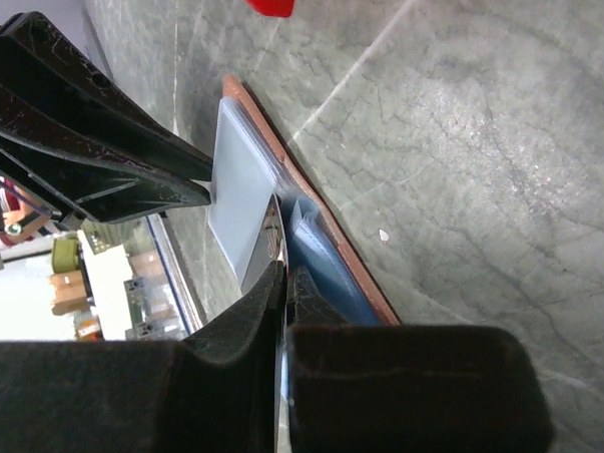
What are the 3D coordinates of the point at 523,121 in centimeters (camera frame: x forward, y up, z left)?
(7.8, 2.1, -4.4)

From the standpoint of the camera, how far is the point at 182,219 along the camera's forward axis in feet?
1.18

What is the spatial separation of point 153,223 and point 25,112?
0.33 meters

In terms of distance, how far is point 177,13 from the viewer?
0.807ft

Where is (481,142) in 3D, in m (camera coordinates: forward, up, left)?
(0.087, 0.019, -0.040)

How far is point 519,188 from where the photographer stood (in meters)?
0.08

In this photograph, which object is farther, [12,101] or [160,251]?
[160,251]

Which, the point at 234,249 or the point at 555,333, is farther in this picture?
the point at 234,249

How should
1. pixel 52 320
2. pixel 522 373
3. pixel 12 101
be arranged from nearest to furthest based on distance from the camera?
1. pixel 522 373
2. pixel 12 101
3. pixel 52 320

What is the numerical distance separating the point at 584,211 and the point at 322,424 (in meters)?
0.07

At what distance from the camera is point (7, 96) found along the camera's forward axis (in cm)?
18.3

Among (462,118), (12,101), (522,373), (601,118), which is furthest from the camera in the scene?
(12,101)

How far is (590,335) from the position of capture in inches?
2.97

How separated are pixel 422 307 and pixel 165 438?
0.10m

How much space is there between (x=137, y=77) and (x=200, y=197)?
0.26m

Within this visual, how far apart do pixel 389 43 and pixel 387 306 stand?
0.255ft

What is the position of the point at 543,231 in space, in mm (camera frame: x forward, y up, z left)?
(79, -1, -49)

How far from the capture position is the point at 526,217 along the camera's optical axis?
0.267 feet

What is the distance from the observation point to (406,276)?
117 mm

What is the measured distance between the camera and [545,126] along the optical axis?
74 millimetres

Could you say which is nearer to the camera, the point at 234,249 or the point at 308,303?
the point at 308,303

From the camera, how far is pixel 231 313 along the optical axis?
0.10 metres

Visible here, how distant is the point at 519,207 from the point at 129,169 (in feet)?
0.59
